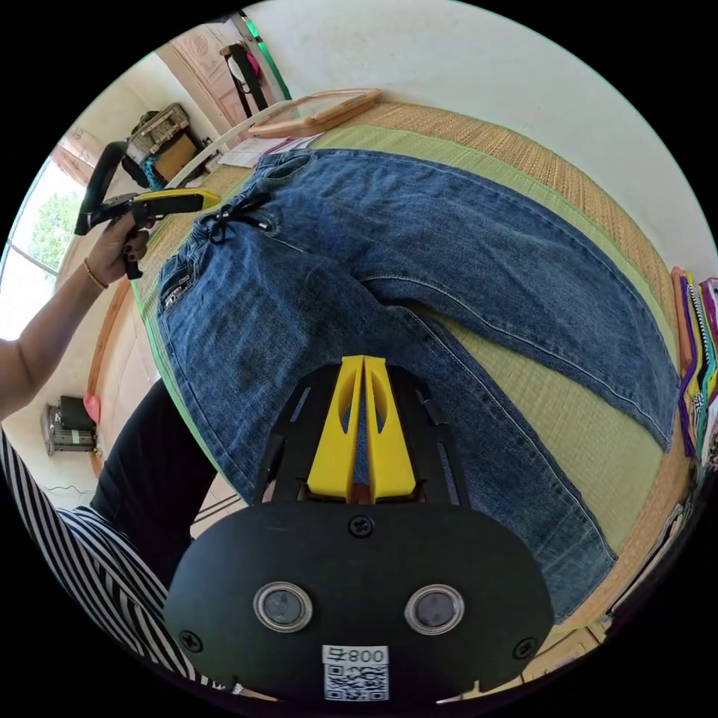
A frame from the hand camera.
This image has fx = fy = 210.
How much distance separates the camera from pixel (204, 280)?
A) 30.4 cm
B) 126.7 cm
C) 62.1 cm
A
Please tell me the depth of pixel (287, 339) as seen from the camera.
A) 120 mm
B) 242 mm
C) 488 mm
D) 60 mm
B
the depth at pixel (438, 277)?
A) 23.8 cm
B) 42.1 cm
A
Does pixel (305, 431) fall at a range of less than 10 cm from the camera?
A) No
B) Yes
B
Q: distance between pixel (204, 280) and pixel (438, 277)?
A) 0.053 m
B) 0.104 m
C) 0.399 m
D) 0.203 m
C
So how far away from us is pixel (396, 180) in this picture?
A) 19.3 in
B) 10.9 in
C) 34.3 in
B
